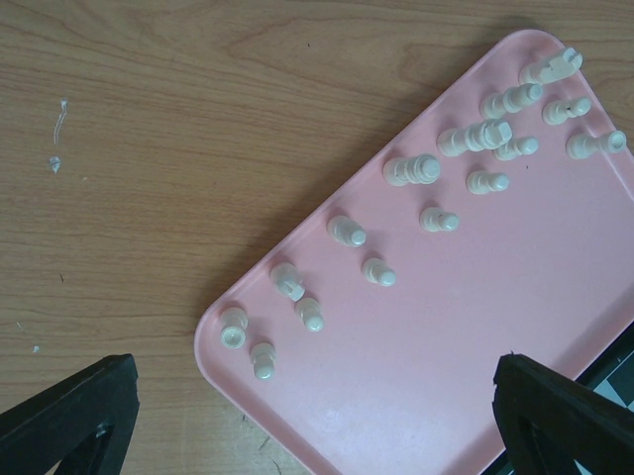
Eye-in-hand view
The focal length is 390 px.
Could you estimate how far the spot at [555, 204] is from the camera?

About 27.2 cm.

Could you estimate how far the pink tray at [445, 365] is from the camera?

About 27.1 cm.

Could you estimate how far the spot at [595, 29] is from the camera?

About 26.4 cm.

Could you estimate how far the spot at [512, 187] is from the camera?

About 26.4 cm.

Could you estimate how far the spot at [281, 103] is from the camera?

About 23.2 cm.

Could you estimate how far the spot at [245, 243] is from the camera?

About 23.7 cm.

